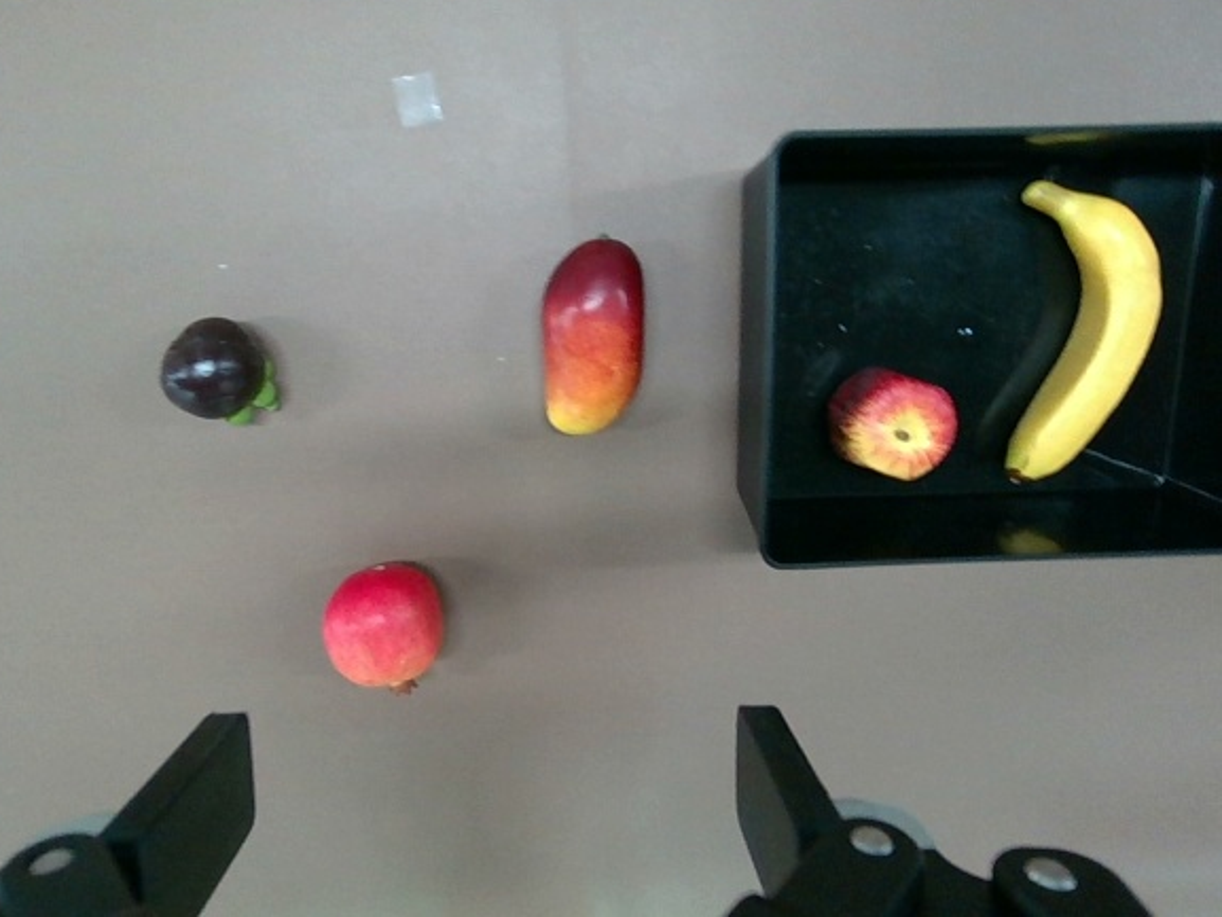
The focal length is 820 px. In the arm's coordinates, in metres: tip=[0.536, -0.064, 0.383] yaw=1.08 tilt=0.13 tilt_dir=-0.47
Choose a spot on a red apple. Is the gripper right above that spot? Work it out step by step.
Red apple: pixel (894, 420)
Where the gripper would land: (533, 382)
Gap right in the picture ≈ 0.217 m
Gap up in the picture ≈ -0.016 m
Picture right, in the arm's axes = (cos(yaw), sin(yaw)) = (cos(1.08), sin(1.08)) = (0.471, 0.882)
Picture up, in the arm's axes = (-sin(yaw), cos(yaw)) = (-0.882, 0.471)
Move = gap right · picture right + gap up · picture up = 0.217 · (0.471, 0.882) + (-0.016) · (-0.882, 0.471) = (0.116, 0.184) m
Goal = tip + move = (0.536, -0.064) + (0.116, 0.184) = (0.652, 0.120) m
Distance to move = √(0.116² + 0.184²) = 0.218 m
Lined up (within 0.02 m)? 0.218 ≥ 0.02, so no
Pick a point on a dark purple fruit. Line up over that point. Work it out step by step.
Dark purple fruit: pixel (212, 375)
Where the gripper would land: (533, 382)
Gap right in the picture ≈ -0.191 m
Gap up in the picture ≈ 0.017 m
Picture right, in the arm's axes = (cos(yaw), sin(yaw)) = (cos(1.08), sin(1.08)) = (0.471, 0.882)
Picture up, in the arm's axes = (-sin(yaw), cos(yaw)) = (-0.882, 0.471)
Move = gap right · picture right + gap up · picture up = -0.191 · (0.471, 0.882) + 0.017 · (-0.882, 0.471) = (-0.105, -0.160) m
Goal = tip + move = (0.536, -0.064) + (-0.105, -0.160) = (0.431, -0.224) m
Distance to move = √((-0.105)² + (-0.160)²) = 0.191 m
Lined up already (within 0.02 m)? 0.191 ≥ 0.02, so no
